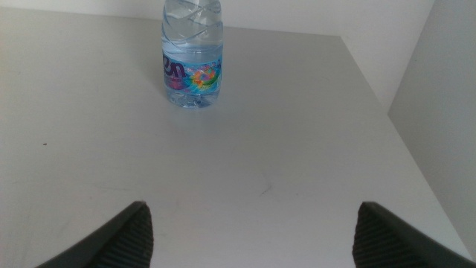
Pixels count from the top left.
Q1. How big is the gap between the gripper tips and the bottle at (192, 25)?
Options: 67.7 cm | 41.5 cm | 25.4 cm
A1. 25.4 cm

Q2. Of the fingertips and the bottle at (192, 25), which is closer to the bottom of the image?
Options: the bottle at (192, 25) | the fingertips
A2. the fingertips

